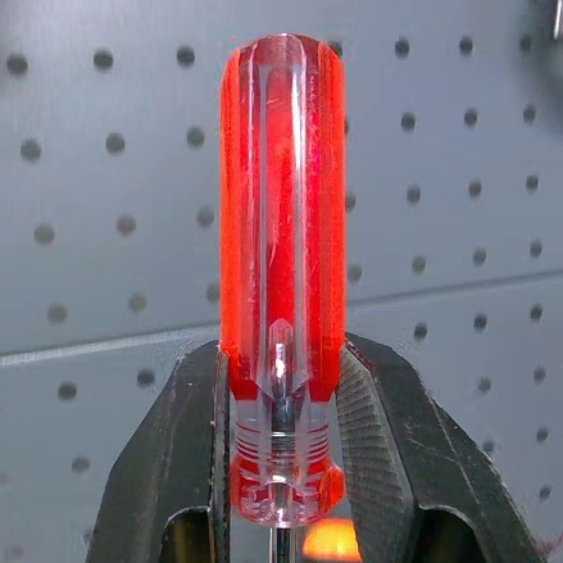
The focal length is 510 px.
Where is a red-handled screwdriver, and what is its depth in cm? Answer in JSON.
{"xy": [281, 244], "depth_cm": 8.9}
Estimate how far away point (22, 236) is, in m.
0.16
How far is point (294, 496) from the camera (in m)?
0.10
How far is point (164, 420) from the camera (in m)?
0.07
